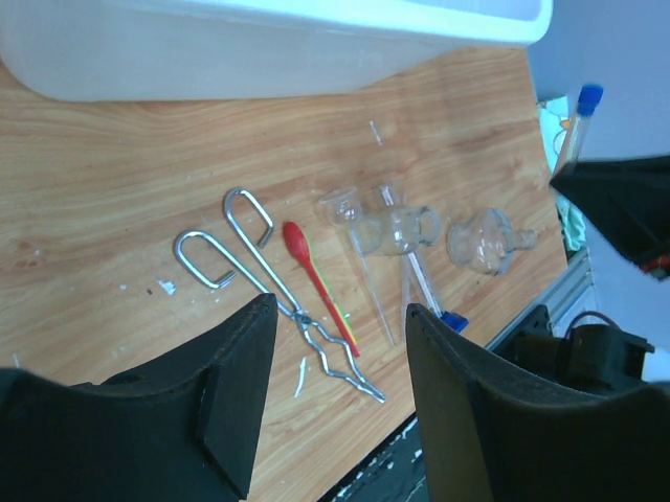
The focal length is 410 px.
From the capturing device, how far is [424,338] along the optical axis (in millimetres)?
111

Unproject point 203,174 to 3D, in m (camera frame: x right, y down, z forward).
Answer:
(-0.103, -0.060, 0.303)

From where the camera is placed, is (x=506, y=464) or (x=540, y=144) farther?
(x=540, y=144)

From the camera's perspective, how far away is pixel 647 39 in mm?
596

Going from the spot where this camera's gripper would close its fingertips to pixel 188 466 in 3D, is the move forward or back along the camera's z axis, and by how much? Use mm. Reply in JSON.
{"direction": "back", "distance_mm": 81}

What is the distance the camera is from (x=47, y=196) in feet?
0.795

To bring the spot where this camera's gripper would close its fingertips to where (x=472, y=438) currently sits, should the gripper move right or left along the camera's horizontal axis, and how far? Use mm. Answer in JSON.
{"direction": "right", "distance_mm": 23}

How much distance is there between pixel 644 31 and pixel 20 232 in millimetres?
793

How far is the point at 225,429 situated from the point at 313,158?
0.307 m

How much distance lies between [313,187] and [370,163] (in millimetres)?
77

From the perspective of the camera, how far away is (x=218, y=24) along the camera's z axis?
0.171 meters

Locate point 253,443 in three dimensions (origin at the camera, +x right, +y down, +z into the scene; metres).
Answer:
(-0.025, 0.054, 0.116)

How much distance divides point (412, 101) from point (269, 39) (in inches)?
11.52

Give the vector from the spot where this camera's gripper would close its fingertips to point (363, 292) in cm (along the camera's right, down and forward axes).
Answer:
(2.2, 1.8, 25.2)

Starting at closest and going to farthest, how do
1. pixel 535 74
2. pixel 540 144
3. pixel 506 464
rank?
1. pixel 506 464
2. pixel 540 144
3. pixel 535 74

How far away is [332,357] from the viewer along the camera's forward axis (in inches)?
14.72

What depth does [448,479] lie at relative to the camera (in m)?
0.086

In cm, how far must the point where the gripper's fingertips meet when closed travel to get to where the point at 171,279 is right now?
18.2

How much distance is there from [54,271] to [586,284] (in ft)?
2.679

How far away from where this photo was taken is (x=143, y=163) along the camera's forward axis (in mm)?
277

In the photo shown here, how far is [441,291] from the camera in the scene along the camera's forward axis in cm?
47.8

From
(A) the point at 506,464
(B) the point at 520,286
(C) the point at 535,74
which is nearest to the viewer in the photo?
(A) the point at 506,464

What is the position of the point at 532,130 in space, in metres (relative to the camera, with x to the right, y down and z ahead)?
(0.300, -0.196, 0.638)

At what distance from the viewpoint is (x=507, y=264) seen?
471 mm

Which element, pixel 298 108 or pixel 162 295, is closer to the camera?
pixel 162 295

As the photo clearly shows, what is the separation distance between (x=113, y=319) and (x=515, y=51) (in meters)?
0.644

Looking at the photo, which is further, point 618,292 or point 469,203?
point 618,292
